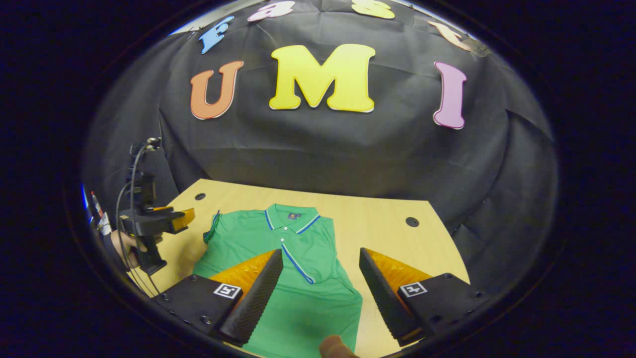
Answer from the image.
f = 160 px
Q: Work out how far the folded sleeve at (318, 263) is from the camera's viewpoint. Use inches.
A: 13.4 in.
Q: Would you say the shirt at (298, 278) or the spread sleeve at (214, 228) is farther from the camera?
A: The spread sleeve.
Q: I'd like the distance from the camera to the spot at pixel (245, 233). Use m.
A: 0.409 m.
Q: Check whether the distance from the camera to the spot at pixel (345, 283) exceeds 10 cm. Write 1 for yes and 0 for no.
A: 1
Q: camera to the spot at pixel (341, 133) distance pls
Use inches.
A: 19.6 in.
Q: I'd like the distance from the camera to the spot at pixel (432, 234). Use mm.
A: 417 mm.
